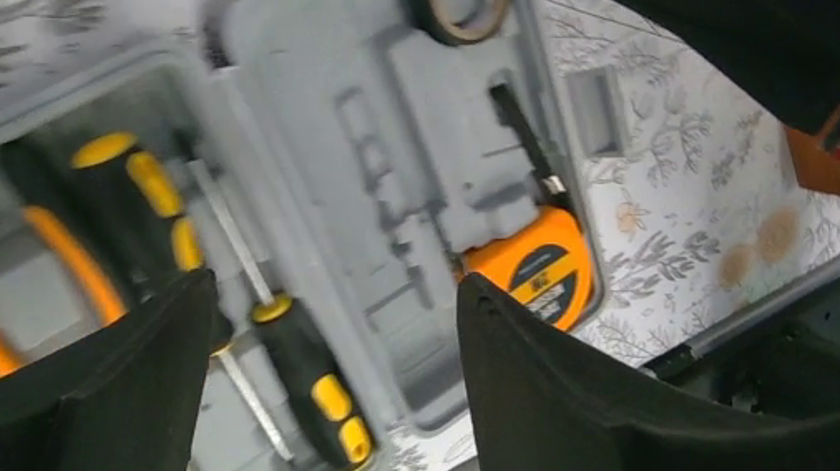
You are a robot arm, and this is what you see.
Query: Would the hand remain short of the screwdriver near 324,407 following a 3 centimetres forward move along its axis?
(1) Yes (2) No
Result: 2
